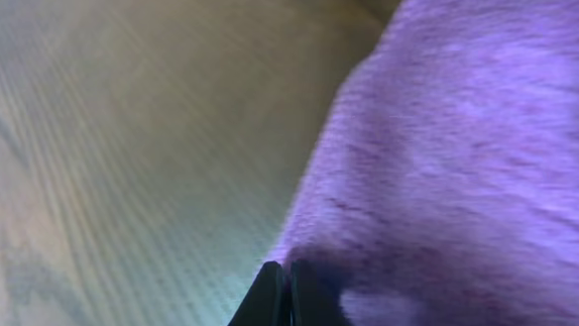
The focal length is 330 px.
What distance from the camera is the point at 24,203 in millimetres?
200

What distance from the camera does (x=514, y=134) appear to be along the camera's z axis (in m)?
0.103

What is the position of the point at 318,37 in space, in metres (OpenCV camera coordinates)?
(0.013, -0.056, 0.147)

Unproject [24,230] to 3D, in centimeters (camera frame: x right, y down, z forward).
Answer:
(-16.1, 4.1, 19.2)

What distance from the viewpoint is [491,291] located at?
0.092 m

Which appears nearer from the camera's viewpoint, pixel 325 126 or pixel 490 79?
pixel 490 79

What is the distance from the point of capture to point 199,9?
18.6cm

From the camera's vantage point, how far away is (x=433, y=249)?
0.333ft

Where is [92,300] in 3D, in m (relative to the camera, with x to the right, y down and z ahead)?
(-0.096, 0.067, 0.155)

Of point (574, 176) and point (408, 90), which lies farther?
point (408, 90)

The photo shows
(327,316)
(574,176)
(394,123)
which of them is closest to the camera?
(327,316)

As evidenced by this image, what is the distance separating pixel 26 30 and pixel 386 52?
305mm

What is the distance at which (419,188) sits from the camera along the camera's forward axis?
0.359ft

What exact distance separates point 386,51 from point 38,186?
216 mm

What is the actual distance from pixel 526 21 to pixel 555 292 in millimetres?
84

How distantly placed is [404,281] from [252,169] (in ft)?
0.240

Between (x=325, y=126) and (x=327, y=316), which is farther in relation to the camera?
(x=325, y=126)

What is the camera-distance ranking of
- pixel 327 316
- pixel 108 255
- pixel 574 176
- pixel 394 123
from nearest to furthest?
pixel 327 316 → pixel 574 176 → pixel 394 123 → pixel 108 255

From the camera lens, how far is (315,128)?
0.134 meters

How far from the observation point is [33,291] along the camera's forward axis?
0.570ft

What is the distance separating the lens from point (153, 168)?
16.4cm

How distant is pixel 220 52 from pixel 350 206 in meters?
0.106
